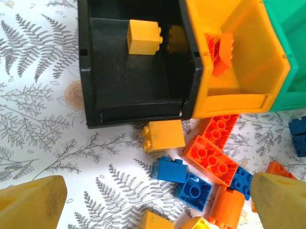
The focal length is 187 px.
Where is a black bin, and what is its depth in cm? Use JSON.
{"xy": [86, 86], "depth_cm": 16.9}
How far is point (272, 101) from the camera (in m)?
0.251
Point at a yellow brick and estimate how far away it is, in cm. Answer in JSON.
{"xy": [163, 135], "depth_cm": 20.8}
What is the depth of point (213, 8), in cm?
28.3
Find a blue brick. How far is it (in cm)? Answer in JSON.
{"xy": [168, 168], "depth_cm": 19.8}
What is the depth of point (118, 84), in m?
0.245
